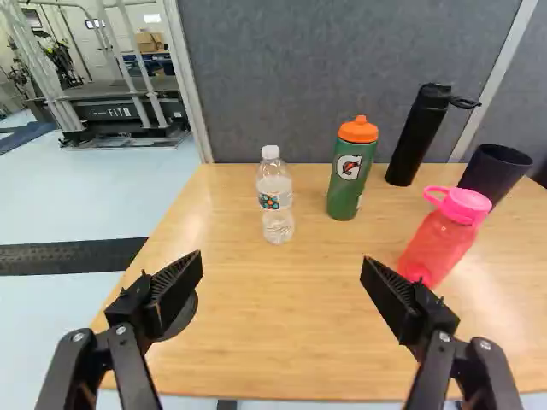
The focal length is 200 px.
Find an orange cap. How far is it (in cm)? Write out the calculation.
Location: (357, 131)
Endpoints: (339, 129), (378, 129)
Span in pixels = 378 - 339 = 39 px
Physical span ≈ 6.6 cm
Distance from the camera = focal length · physical span / span in pixels = 200 · 6.6 / 39 = 33.8 cm
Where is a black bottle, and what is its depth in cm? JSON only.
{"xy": [433, 97], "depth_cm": 43.3}
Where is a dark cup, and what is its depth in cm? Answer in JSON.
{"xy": [497, 166], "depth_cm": 34.5}
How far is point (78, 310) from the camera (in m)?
0.956
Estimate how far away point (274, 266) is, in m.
0.374
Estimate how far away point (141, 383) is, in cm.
7.9
